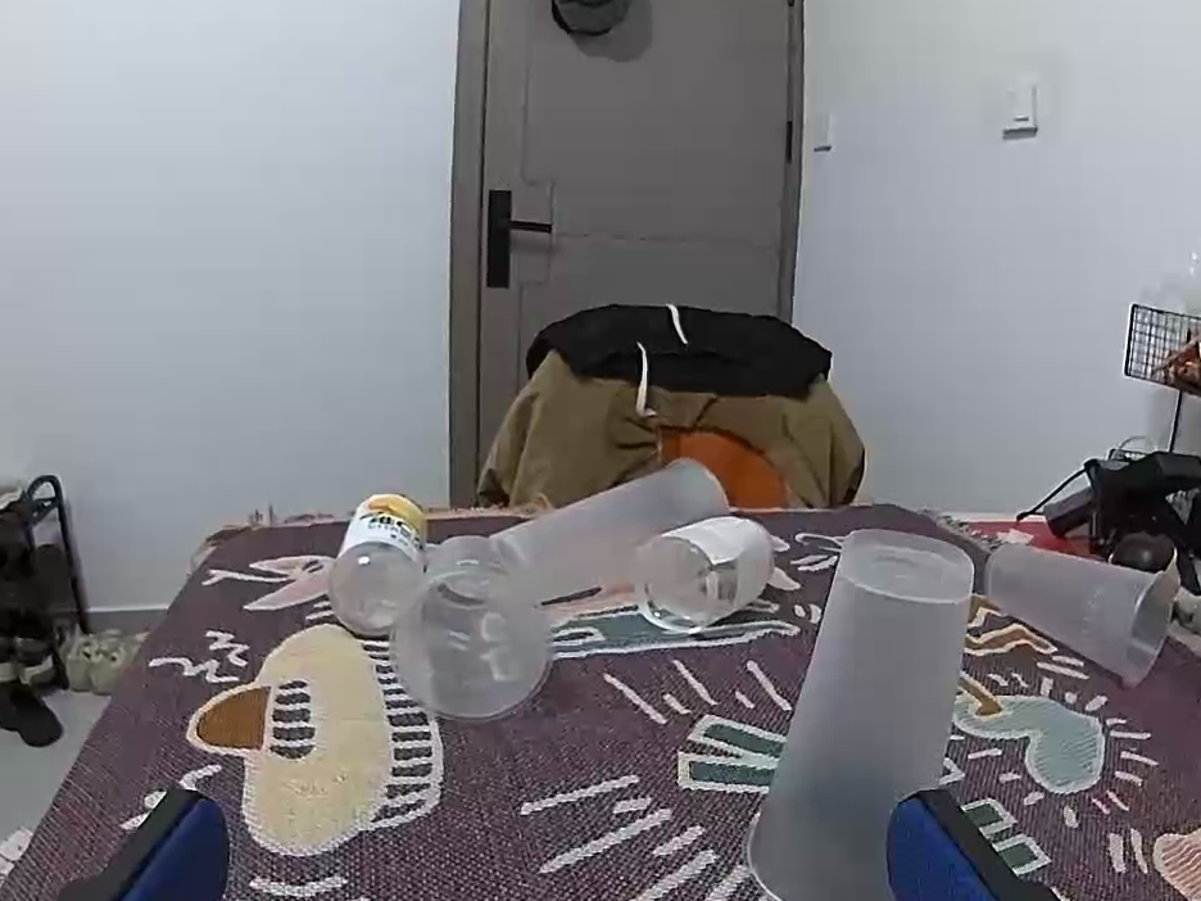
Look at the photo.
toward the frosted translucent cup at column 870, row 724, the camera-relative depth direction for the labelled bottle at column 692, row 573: closer
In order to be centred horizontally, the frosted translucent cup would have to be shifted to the left.
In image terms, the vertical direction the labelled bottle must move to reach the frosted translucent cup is down.
